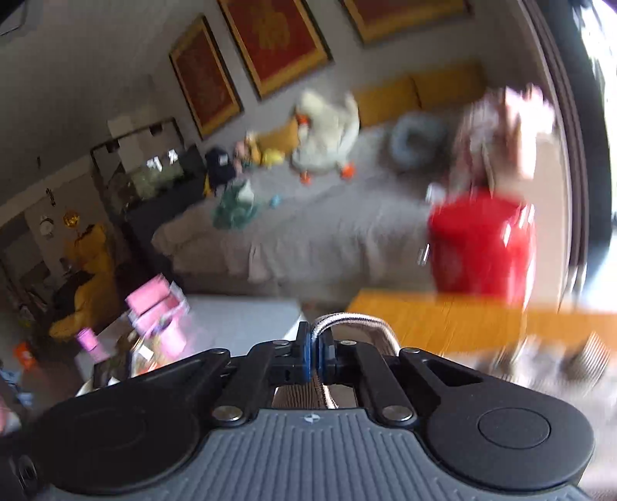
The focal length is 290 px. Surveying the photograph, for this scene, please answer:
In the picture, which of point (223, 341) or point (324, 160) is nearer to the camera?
point (223, 341)

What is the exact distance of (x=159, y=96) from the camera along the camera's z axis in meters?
2.50

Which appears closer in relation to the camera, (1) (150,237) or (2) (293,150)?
(2) (293,150)

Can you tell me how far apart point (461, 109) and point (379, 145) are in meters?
0.48

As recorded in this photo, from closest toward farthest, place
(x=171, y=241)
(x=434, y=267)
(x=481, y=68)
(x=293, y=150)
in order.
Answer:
1. (x=434, y=267)
2. (x=481, y=68)
3. (x=293, y=150)
4. (x=171, y=241)

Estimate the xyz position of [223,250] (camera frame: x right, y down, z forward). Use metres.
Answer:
(-0.513, -0.068, 1.615)

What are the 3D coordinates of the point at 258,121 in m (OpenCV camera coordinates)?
(-0.410, -1.087, 2.014)

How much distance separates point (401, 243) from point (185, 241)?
1.71 m

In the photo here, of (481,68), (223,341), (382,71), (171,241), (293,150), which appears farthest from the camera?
(171,241)

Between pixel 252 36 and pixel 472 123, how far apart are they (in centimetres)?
182.6

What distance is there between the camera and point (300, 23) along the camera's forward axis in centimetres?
139.1

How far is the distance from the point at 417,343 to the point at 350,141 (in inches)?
54.00

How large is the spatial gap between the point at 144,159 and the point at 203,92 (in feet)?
3.01

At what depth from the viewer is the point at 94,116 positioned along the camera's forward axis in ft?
8.71

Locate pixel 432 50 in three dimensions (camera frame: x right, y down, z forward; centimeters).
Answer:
(63.4, -111.7, 111.6)

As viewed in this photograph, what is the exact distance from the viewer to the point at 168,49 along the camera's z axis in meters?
2.04

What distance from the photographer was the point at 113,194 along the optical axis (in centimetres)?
225.5

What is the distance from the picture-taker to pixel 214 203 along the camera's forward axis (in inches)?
89.28

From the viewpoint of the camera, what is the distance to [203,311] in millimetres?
951

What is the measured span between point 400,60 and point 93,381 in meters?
1.88

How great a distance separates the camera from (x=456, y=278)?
1.711 ft

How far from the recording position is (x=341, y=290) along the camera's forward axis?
1197 millimetres

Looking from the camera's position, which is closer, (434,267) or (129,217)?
(434,267)
